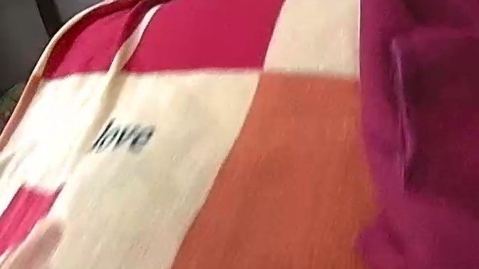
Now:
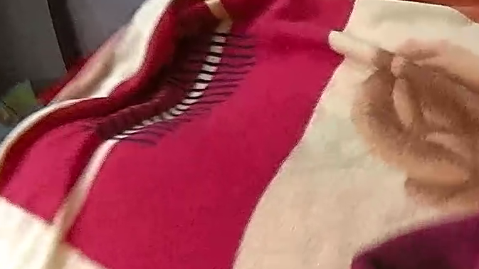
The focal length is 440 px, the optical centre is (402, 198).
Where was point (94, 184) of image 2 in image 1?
[146, 31]
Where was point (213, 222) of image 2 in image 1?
[254, 16]
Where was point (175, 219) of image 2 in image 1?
[222, 24]
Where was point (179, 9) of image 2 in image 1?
out of view
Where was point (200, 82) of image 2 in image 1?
out of view
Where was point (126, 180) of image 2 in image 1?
[175, 19]
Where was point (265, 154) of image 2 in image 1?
out of view
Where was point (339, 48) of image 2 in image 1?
out of view
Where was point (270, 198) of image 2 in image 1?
out of view
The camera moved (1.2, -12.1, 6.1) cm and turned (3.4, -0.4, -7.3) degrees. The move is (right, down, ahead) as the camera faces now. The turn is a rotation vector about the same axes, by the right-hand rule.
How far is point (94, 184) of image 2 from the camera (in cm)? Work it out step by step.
In image 1: (146, 31)
Lens distortion: too large to triangulate
Estimated depth ≈ 21.4 cm
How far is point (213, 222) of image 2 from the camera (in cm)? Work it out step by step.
In image 1: (254, 16)
Lens distortion: too large to triangulate
Estimated depth ≈ 19.3 cm
